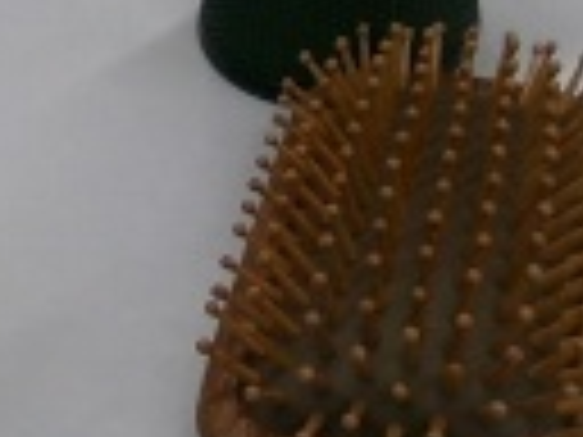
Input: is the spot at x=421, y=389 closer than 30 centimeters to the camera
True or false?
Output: True.
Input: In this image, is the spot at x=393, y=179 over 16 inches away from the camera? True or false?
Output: False.
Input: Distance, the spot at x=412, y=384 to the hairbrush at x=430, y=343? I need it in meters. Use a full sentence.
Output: A straight line from the spot at x=412, y=384 to the hairbrush at x=430, y=343 would be 0.009 meters long.
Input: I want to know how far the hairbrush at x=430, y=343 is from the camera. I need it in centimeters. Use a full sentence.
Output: Measured from the camera, the hairbrush at x=430, y=343 is 19.2 centimeters away.
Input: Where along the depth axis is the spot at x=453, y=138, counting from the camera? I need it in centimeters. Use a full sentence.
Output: The spot at x=453, y=138 has a depth from the camera of 22.7 centimeters.
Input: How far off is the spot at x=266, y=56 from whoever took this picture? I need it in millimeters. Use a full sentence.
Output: From the viewpoint of this photo, the spot at x=266, y=56 is 277 millimeters away.
